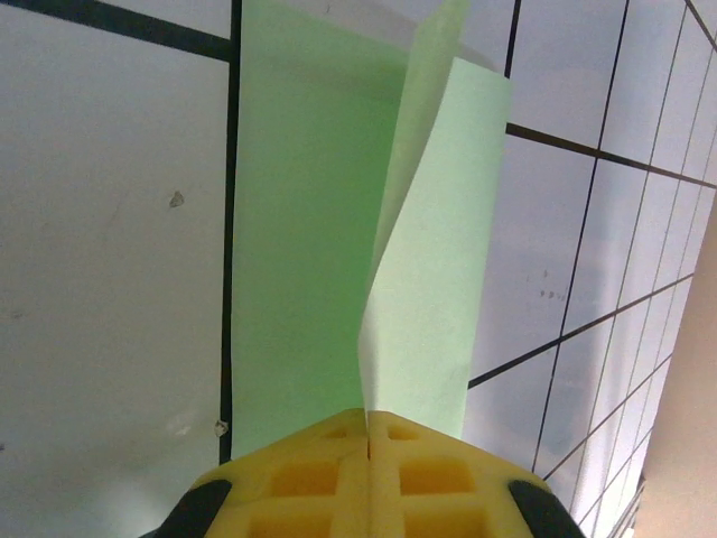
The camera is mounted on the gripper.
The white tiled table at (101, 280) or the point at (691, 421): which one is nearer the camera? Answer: the white tiled table at (101, 280)
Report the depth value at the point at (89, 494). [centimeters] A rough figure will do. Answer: about 8 centimeters
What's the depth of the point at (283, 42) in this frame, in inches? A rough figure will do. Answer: about 4 inches
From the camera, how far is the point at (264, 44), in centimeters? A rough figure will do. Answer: about 9 centimeters
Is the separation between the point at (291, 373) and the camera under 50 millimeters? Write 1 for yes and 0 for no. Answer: 0
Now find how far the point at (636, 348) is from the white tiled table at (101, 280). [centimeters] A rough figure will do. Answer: about 43 centimeters
